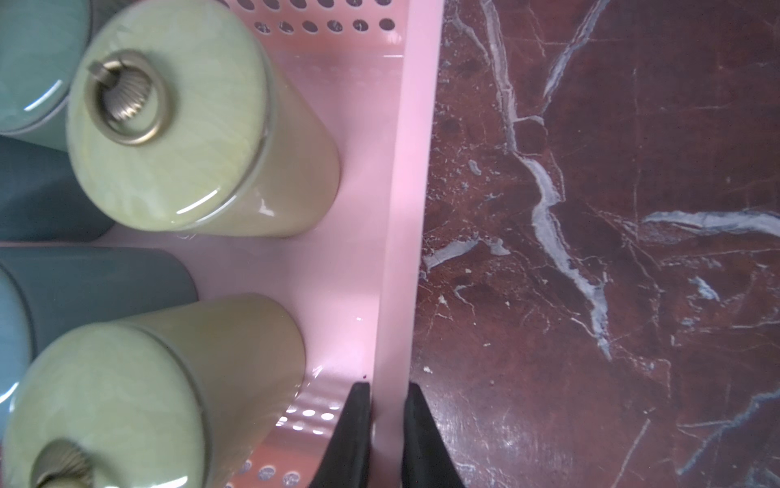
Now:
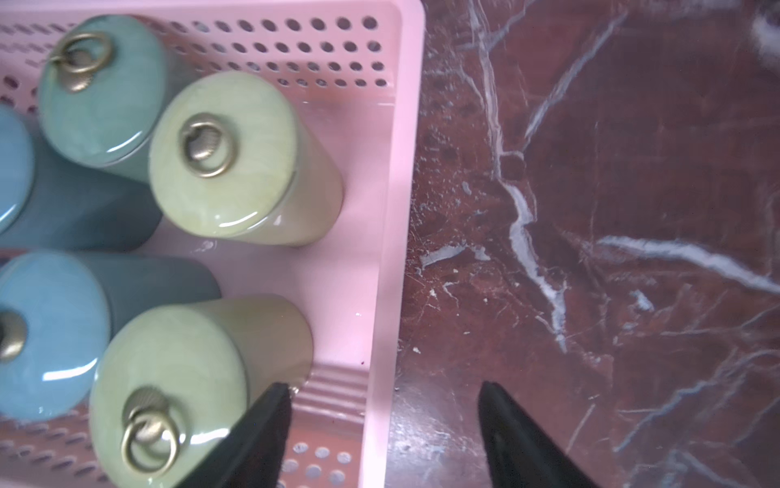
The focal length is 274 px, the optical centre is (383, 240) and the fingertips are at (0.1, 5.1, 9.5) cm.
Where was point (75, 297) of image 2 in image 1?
out of view
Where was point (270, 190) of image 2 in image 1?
[228, 164]
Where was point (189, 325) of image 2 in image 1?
[125, 351]
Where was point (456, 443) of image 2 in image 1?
[482, 475]
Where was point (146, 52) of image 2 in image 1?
out of view
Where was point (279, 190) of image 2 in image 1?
[241, 165]
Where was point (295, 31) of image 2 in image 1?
out of view
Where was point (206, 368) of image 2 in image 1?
[145, 413]
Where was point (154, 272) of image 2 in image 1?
[104, 272]
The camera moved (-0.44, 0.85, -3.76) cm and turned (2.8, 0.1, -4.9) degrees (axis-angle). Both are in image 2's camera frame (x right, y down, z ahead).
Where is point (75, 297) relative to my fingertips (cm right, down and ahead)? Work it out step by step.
Match in image 1: out of view, so can't triangulate
Estimated depth ~ 13.6 cm
Right of the camera = (x - centre x) * depth / focal length = (75 - 383) * 13.6 / 274 = -15.3 cm
Down from the camera = (y - centre y) * depth / focal length = (297 - 240) * 13.6 / 274 = 2.8 cm
From the fingertips = (right, down, depth) - fingertips = (-15.3, 2.8, 13.6) - (0.1, 5.1, 9.5) = (-15.4, -2.3, 4.1) cm
If I closed now, would that point be between the fingertips? no
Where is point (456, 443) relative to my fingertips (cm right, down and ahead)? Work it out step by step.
Match in image 1: (482, 475)
Lens distortion: small
Without the rotation = (482, 475) rotated by (-2.8, -0.1, 4.9) degrees = (464, 507)
Disparity in y = 507 - 443 = 64 px
Pixels from centre = 507 - 240 = 267 px
Depth = (focal length * move down - pixels from centre * move ahead) / disparity = (274 * 0.85 - 267 * (-3.76)) / 64 = (232.9 - (-1003.92)) / 64 = 1236.82 / 64 = 19.3 cm
Right of the camera ~ 5.1 cm
Down from the camera ~ 13.3 cm
From the fingertips = (right, down, depth) - fingertips = (5.1, 13.3, 19.3) - (0.1, 5.1, 9.5) = (5.0, 8.2, 9.8) cm
If I closed now, would that point be between the fingertips? no
